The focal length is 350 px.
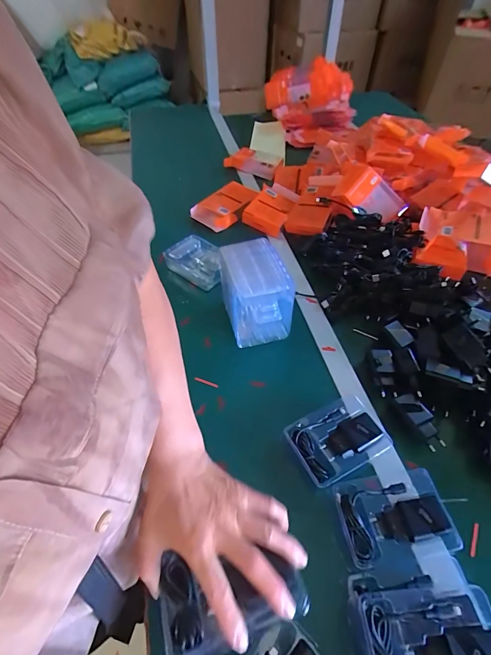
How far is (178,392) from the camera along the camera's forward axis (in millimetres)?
356

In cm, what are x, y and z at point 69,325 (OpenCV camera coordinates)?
(-8.8, -0.1, 17.3)

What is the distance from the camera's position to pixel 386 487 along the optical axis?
1.367 feet

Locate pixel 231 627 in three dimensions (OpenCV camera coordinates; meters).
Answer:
(-0.011, 0.238, 0.275)

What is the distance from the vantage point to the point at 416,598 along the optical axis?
32.6cm

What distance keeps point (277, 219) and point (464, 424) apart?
518 mm

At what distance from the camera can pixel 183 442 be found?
13.32 inches

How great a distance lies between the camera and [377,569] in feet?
1.202

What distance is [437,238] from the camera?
0.674 m

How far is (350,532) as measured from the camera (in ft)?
1.291

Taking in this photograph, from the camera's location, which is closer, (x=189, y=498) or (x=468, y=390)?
(x=189, y=498)

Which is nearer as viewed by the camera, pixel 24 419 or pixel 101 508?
pixel 24 419

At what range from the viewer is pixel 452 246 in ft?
2.212

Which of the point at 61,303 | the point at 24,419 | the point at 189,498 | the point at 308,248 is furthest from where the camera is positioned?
the point at 308,248

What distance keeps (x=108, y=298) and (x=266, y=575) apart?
0.265m

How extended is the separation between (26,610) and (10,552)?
0.094 ft

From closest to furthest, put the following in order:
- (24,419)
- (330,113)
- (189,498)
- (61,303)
(24,419) → (61,303) → (189,498) → (330,113)

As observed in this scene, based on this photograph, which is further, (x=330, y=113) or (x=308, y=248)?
(x=330, y=113)

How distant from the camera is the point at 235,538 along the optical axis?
0.998 feet

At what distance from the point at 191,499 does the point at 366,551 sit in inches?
8.37

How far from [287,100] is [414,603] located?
58.43 inches

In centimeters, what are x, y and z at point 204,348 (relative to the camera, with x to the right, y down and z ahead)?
(-7.1, 3.7, 59.5)

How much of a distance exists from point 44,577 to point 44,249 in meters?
0.153
